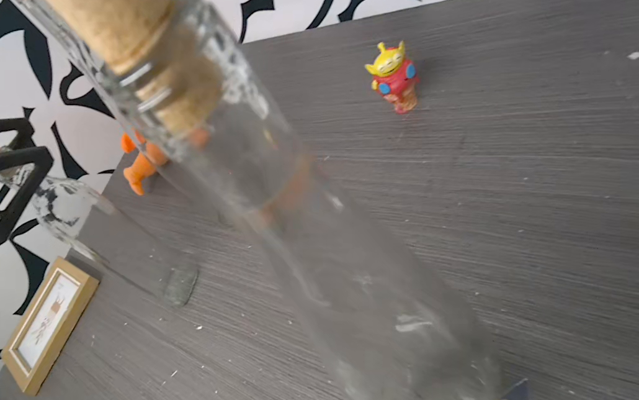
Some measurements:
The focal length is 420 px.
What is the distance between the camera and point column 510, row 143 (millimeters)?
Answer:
426
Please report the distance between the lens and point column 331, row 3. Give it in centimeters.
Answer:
64.4
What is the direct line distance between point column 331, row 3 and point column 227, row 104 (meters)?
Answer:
0.601
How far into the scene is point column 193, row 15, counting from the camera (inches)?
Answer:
3.2
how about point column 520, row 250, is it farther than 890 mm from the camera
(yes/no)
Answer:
No
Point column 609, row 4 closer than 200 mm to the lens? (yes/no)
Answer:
No
